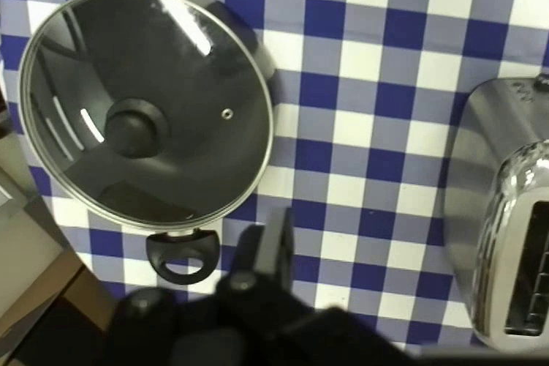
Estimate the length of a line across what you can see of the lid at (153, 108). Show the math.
True size ≈ 24.2 cm
Edge pixels: (21, 108), (270, 108)
Size in the image = 270 − 21 = 249 px
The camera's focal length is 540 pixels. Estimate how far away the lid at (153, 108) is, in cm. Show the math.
Distance from the camera = focal length × true size ÷ size in the image = 540 × 24.2 ÷ 249 = 52.5 cm
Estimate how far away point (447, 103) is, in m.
0.59
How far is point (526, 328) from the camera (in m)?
0.48
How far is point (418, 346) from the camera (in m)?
0.73
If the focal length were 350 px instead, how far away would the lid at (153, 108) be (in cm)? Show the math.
Distance from the camera = focal length × true size ÷ size in the image = 350 × 24.2 ÷ 249 = 34.0 cm
